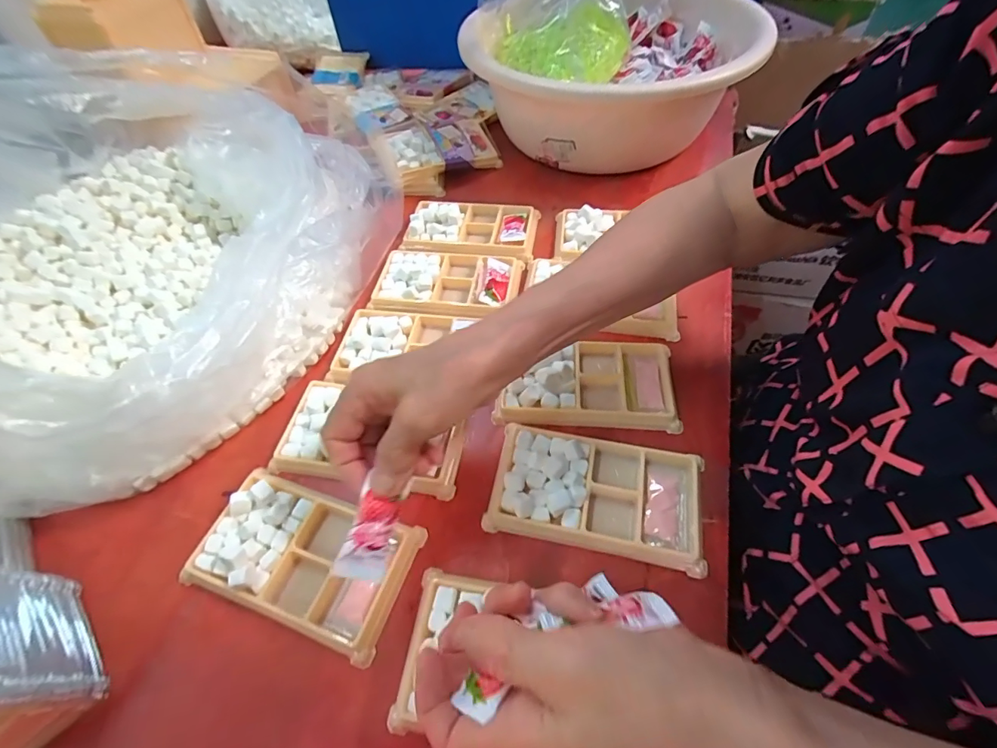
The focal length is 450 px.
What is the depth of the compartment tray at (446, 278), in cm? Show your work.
Edges: (378, 277), (518, 289)
Actual size ~ 13.4 cm
Apparent size = sqrt((518 - 378)**2 + (289 - 277)**2) = 141 px
Distance = focal length * actual size / apparent size = 450 * 13.4 / 141 = 42.8 cm
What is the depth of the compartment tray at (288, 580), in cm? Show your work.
Edges: (217, 517), (395, 603)
Actual size ~ 12.5 cm
Apparent size = sqrt((395 - 217)**2 + (603 - 517)**2) = 198 px
Distance = focal length * actual size / apparent size = 450 * 12.5 / 198 = 28.4 cm
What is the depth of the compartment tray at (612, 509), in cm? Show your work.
Edges: (495, 472), (700, 518)
Actual size ~ 14.0 cm
Apparent size = sqrt((700 - 495)**2 + (518 - 472)**2) = 210 px
Distance = focal length * actual size / apparent size = 450 * 14.0 / 210 = 30.0 cm
